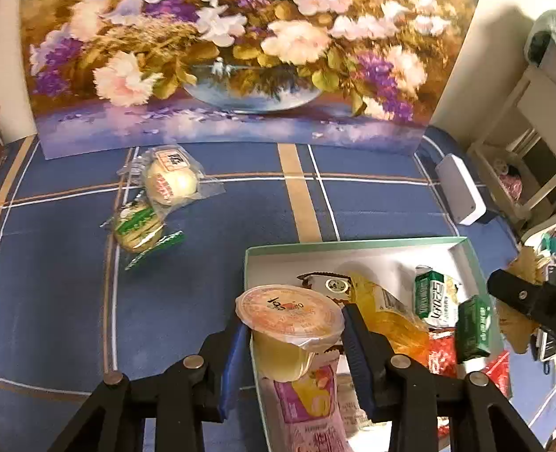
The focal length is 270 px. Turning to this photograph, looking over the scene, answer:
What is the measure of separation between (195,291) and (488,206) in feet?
1.451

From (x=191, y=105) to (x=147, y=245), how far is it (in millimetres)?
178

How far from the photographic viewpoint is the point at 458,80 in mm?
406

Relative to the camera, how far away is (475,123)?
1.619 feet

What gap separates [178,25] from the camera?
223 mm

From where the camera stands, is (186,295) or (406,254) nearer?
(186,295)

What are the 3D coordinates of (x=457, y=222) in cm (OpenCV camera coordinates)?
(27.7, -1.0, 35.6)

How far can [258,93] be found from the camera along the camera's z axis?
307 millimetres

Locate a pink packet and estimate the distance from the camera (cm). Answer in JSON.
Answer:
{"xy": [310, 419], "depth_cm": 16.0}

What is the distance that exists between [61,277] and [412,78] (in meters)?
0.501

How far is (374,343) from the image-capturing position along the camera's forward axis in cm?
8.2

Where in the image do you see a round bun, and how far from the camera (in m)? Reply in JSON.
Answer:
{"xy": [171, 178], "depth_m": 0.246}

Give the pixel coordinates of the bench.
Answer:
(51, 291)

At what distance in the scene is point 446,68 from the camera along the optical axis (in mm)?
299

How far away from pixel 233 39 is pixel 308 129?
6.34 inches

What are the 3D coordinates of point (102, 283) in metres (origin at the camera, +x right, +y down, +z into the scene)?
(-0.174, 0.054, 0.224)

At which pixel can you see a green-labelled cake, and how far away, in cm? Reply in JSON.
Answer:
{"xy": [137, 229], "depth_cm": 24.0}

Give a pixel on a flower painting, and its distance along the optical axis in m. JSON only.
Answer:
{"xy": [228, 39], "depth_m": 0.249}

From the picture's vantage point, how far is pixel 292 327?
100 millimetres

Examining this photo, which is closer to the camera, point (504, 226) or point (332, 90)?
point (332, 90)

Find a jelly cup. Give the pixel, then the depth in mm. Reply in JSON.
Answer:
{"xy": [289, 327], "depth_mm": 99}

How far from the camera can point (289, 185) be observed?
1.079 ft

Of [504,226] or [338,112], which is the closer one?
[338,112]
